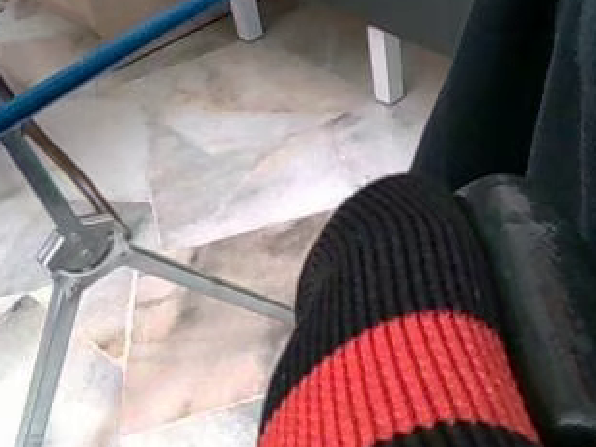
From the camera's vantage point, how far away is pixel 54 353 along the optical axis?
2.646 ft

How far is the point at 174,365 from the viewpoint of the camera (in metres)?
1.02

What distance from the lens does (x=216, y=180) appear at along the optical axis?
50.01 inches

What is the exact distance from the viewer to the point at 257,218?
46.85 inches

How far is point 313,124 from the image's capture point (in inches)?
52.39

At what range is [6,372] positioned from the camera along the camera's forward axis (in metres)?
1.06

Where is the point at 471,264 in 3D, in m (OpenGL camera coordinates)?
(0.015, -0.004, -0.066)

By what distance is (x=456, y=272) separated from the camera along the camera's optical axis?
0.211 ft

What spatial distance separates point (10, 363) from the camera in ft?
3.52

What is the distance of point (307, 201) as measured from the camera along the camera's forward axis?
1196 millimetres
